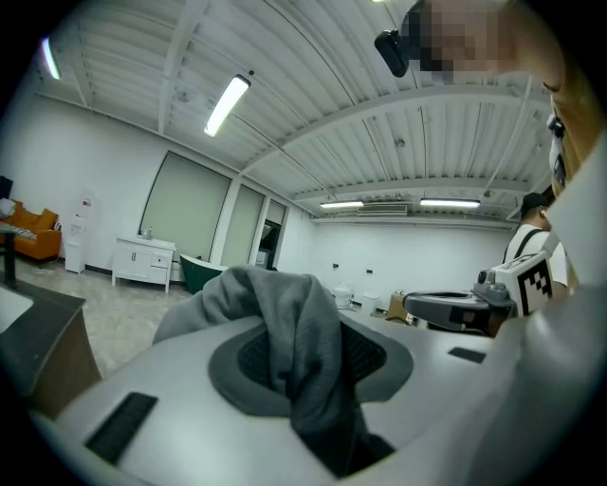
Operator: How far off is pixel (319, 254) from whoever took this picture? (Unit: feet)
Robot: 16.7 feet.
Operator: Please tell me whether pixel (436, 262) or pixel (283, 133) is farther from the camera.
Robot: Pixel (436, 262).
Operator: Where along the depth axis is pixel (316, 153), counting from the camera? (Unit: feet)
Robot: 7.5 feet.
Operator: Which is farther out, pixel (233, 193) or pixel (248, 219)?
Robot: Pixel (248, 219).
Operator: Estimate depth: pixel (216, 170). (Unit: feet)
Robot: 8.9 feet.
